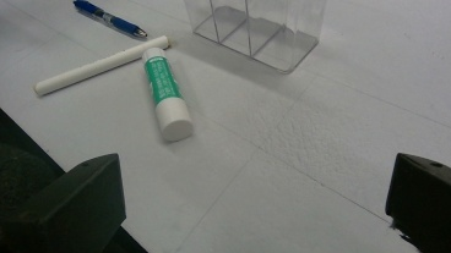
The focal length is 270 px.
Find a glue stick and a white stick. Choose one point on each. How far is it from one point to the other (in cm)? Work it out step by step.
Glue stick: pixel (175, 124), depth ~ 20.5 cm
White stick: pixel (77, 75), depth ~ 27.1 cm
Offset in the image plane ~ 12.7 cm
Depth offset = 27.1 - 20.5 = 6.6 cm
Distance = sqrt(offset in the image plane**2 + depth offset**2) = sqrt(12.7**2 + 6.6**2) = 14.3 cm
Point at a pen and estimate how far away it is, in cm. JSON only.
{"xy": [120, 25], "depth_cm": 30.9}
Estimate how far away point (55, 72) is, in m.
0.292
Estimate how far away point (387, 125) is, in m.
0.206
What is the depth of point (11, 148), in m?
0.250
